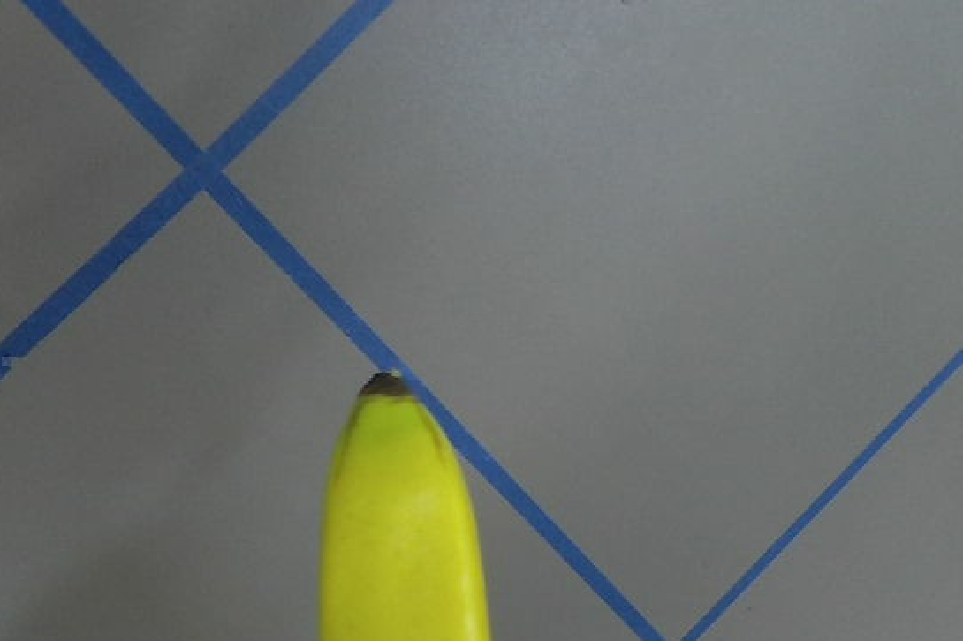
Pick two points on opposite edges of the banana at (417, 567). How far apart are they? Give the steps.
Physical size ≈ 3.2 cm
Endpoints: (322, 567), (481, 567)
Size in the image = 481 - 322 = 159 px
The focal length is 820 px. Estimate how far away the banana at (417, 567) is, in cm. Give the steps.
Distance = focal length * physical size / size in the image = 820 * 3.2 / 159 = 16.5 cm
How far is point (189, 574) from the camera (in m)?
0.369
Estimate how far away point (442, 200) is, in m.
0.359
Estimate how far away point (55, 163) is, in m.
0.301
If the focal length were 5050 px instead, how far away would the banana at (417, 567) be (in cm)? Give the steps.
Distance = focal length * physical size / size in the image = 5050 * 3.2 / 159 = 101.6 cm
